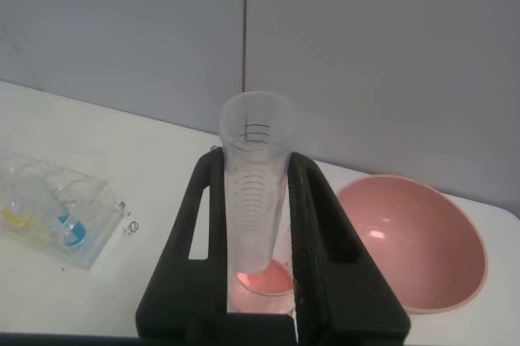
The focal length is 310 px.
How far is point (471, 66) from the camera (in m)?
0.299
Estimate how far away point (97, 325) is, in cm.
32.9
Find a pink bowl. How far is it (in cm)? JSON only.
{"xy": [419, 234], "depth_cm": 35.5}
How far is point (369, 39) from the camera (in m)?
0.313
